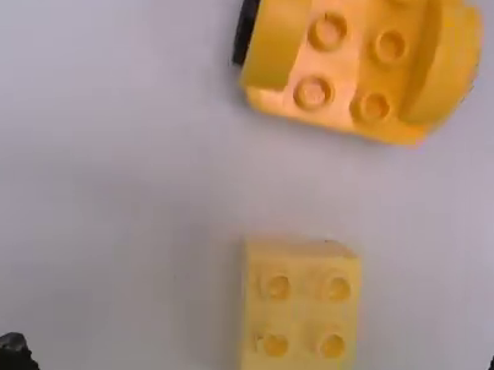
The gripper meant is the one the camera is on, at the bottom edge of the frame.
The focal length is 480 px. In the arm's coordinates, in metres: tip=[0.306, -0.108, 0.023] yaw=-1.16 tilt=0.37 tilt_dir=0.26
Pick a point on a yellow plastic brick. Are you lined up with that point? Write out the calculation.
Yellow plastic brick: pixel (302, 284)
Where the gripper would land: (254, 303)
Offset right in the image ≈ 0.013 m
Offset up in the image ≈ 0.004 m
Image right, in the arm's axes = (cos(yaw), sin(yaw)) = (cos(-1.16), sin(-1.16)) = (0.399, -0.917)
Image up, in the arm's axes = (-sin(yaw), cos(yaw)) = (0.917, 0.399)
Move = offset right × image right + offset up × image up = 0.013 × (0.399, -0.917) + 0.004 × (0.917, 0.399) = (0.009, -0.010) m
Target = tip + move = (0.306, -0.108) + (0.009, -0.010) = (0.315, -0.118) m
Distance to move = √(0.009² + (-0.010)²) = 0.013 m
Lined up (within 0.02 m)? 0.013 < 0.02, so yes
